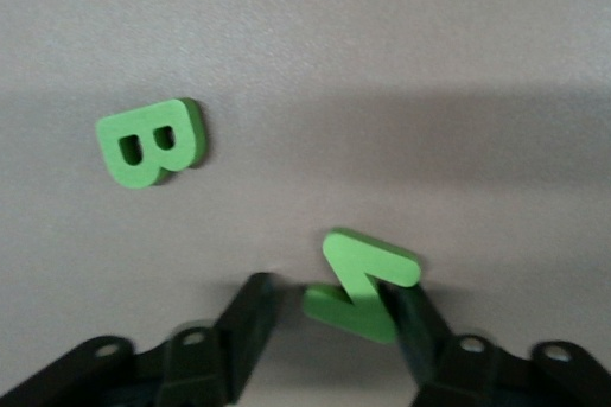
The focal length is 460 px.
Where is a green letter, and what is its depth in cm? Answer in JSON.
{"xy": [148, 141], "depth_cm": 14.3}
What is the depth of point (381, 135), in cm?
14.8
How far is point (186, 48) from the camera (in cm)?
14.8
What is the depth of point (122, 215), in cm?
15.5
